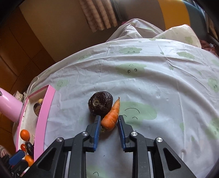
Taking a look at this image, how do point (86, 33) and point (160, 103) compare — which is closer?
point (160, 103)

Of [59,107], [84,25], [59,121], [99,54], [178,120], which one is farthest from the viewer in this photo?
[84,25]

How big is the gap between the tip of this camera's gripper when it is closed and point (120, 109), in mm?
24

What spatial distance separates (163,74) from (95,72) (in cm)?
16.2

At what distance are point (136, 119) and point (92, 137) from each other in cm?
7.4

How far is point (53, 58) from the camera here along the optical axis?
4.369 ft

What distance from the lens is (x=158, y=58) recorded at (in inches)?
6.63

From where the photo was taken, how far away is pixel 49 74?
321mm

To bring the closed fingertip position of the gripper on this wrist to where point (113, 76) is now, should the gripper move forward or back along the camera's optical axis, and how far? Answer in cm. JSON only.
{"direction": "forward", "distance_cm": 5.2}

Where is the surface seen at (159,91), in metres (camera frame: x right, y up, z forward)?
(0.090, 0.007, 0.129)

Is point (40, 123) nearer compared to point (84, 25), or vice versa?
point (40, 123)

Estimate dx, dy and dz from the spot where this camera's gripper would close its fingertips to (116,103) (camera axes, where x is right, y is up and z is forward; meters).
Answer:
(0.010, 0.023, 0.004)

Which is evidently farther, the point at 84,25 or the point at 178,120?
the point at 84,25

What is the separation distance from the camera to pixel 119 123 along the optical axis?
0.334ft

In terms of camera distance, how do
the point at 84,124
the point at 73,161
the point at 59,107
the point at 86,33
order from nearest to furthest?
the point at 73,161 → the point at 84,124 → the point at 59,107 → the point at 86,33

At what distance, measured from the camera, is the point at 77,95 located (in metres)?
0.187

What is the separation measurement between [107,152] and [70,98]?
14.9 cm

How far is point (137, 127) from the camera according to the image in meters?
0.113

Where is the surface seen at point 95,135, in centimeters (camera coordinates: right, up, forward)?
(-1.3, -4.1, 7.9)

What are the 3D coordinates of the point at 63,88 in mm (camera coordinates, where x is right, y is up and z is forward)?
(-137, 23, 225)

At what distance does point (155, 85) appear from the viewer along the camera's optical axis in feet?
0.451

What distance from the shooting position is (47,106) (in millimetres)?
188

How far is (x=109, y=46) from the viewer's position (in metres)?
0.263

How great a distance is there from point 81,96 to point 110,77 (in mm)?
79

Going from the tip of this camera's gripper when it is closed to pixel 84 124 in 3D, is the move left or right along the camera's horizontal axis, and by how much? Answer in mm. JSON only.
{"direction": "left", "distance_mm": 45}

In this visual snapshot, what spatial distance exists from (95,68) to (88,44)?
1.091 m

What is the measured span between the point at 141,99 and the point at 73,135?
140 millimetres
